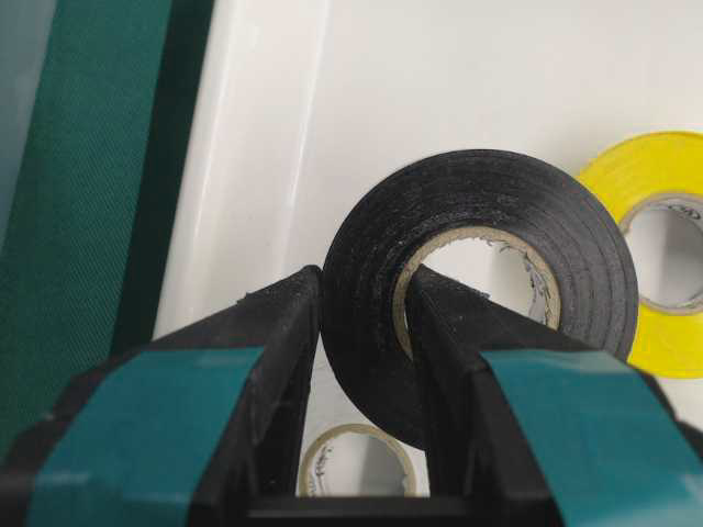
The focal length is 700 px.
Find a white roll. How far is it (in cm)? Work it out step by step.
Pixel: (357, 473)
Opposite edges: (305, 460), (409, 460)
Apparent span = 409 − 305 = 104 px
Physical span ≈ 3.2 cm
Distance = focal length × physical span / apparent span = 700 × 3.2 / 104 = 21.5 cm
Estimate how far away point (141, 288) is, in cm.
25.2
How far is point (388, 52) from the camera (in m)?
0.244
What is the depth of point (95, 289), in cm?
25.4
